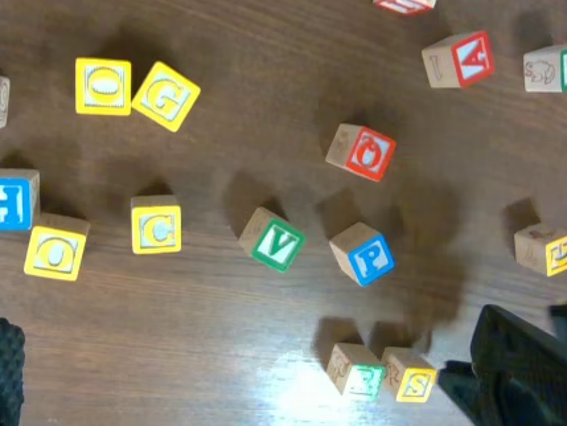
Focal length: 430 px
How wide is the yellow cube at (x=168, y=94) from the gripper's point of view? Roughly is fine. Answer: About 0.03 metres, judging by the image.
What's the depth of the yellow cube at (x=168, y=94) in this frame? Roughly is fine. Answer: Looks like 0.25 metres.
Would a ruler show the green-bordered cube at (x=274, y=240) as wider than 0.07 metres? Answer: no
